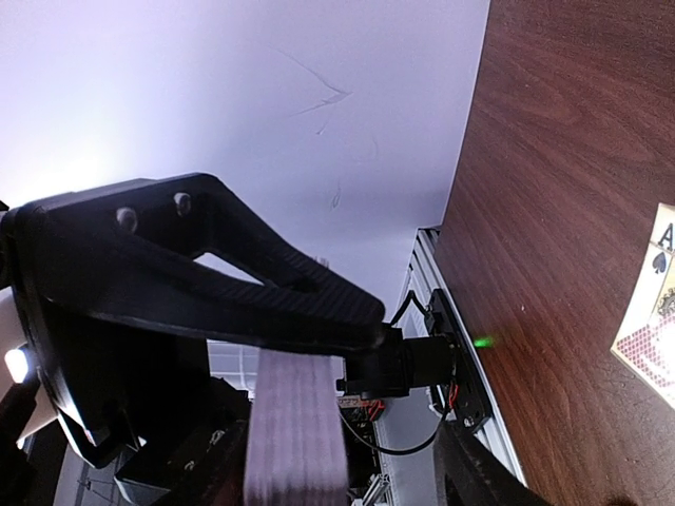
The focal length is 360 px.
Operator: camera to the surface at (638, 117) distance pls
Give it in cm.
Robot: 15.6
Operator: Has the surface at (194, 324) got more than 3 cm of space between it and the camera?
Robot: yes
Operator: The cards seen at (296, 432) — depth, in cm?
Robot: 5.0
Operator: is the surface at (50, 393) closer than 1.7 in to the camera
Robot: no
